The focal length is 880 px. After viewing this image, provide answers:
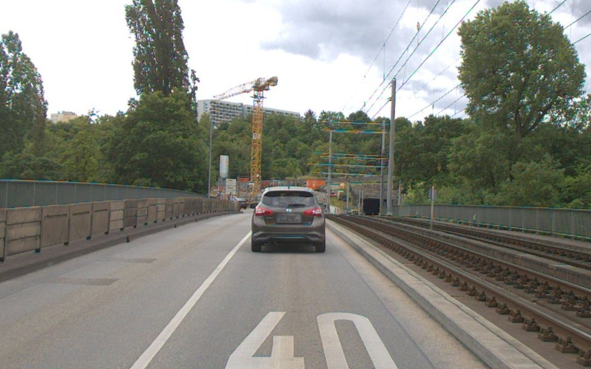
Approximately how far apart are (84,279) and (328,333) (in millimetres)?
6111

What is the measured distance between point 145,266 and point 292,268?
2.73 metres

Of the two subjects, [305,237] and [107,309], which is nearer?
[107,309]

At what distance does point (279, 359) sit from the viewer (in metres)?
7.69

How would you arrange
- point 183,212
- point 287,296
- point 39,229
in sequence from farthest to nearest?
point 183,212
point 39,229
point 287,296

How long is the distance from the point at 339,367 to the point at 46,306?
15.7ft

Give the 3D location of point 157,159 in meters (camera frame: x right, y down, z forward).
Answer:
(-12.20, -2.12, 78.20)

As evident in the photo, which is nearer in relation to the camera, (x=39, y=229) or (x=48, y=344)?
(x=48, y=344)

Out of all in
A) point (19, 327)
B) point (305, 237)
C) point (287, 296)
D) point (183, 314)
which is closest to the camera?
point (19, 327)

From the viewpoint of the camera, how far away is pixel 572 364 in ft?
26.1

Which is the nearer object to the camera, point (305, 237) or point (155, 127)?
point (305, 237)

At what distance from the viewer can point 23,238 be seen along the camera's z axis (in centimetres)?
1540

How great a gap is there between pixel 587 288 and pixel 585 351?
273 inches

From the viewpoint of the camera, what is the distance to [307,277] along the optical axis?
14873mm

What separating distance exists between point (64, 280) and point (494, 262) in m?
9.30

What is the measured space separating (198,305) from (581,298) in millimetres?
5627

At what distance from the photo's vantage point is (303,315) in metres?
10.4

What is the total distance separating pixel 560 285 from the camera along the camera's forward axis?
552 inches

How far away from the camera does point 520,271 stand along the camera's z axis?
16594mm

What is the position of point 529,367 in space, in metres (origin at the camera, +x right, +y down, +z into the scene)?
(1.82, 1.35, 6.81)

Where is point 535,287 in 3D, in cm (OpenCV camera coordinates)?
(382, 157, 1397)

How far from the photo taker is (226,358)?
25.6 feet

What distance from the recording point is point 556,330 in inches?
372
